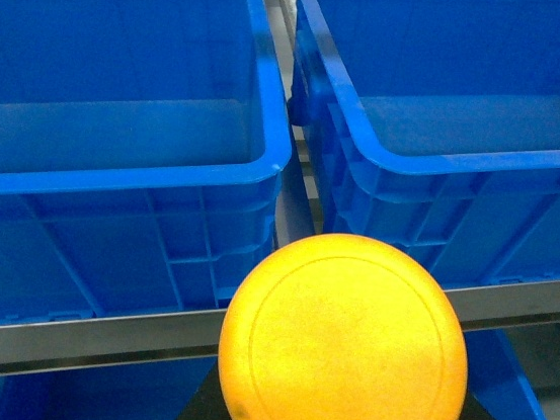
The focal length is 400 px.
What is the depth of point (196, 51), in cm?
47.7
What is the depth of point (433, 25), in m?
0.48
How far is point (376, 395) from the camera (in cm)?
6.0
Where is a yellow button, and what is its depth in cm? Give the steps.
Location: (343, 349)
Edges: (219, 348), (465, 348)
Apparent size = 465 - 219 = 246 px
True size ~ 4.1 cm
Depth = focal length * true size / apparent size = 400 * 4.1 / 246 = 6.7 cm
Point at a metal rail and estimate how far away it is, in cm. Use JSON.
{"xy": [84, 336], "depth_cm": 31.0}
